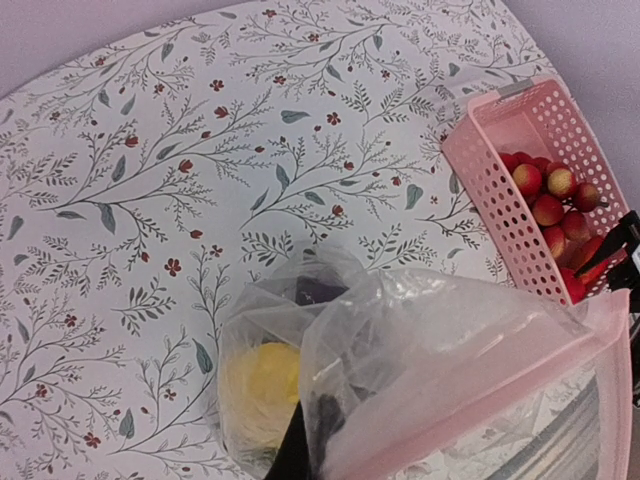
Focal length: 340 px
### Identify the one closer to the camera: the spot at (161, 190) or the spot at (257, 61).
The spot at (161, 190)

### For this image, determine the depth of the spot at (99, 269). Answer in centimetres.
29.5 centimetres

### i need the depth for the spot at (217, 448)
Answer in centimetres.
27.6 centimetres

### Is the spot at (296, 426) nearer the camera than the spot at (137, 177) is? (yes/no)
Yes

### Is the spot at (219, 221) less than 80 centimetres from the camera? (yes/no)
Yes

